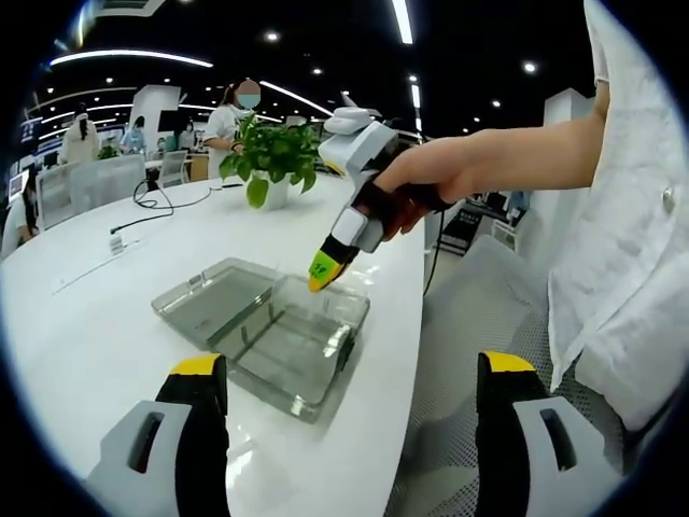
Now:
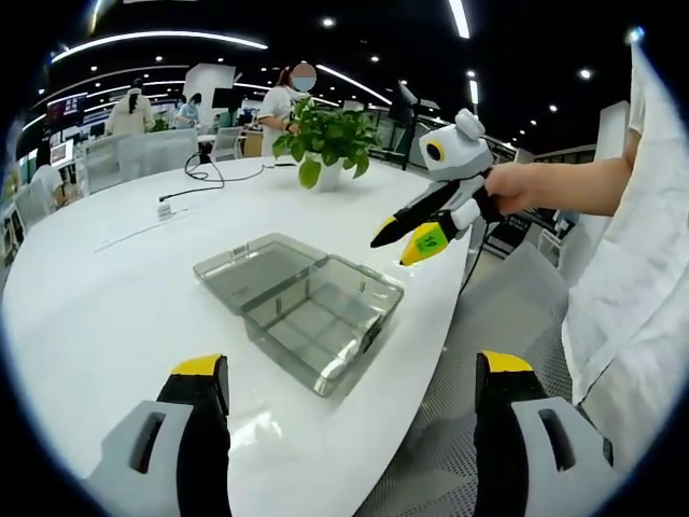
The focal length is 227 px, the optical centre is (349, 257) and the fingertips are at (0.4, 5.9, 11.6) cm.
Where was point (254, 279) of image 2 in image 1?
[215, 309]
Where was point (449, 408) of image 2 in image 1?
[436, 410]
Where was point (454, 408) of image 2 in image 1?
[441, 409]
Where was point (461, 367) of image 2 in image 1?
[441, 370]
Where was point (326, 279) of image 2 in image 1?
[288, 300]
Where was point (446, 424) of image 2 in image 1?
[437, 425]
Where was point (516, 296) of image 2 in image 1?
[483, 291]
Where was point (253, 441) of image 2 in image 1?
[245, 481]
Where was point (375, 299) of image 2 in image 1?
[341, 314]
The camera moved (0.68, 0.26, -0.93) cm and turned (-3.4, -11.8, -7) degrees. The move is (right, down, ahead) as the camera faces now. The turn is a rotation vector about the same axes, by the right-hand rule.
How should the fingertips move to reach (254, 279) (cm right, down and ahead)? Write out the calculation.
Same point in image 1: (215, 309)
Lens distortion: too large to triangulate
Estimated depth: about 27.0 cm
Right of the camera: about -12.0 cm
Down from the camera: about 2.8 cm
Offset = (right, down, depth) - fingertips = (-12.0, 2.8, 27.0) - (0.4, 5.9, 11.6) = (-12.4, -3.1, 15.4) cm
Between the fingers? no
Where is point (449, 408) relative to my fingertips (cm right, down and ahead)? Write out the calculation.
Same point in image 1: (436, 410)
Lens distortion: too large to triangulate
Estimated depth: about 18.0 cm
Right of the camera: about 10.4 cm
Down from the camera: about 15.7 cm
Offset = (right, down, depth) - fingertips = (10.4, 15.7, 18.0) - (0.4, 5.9, 11.6) = (10.0, 9.8, 6.4) cm
Between the fingers? no
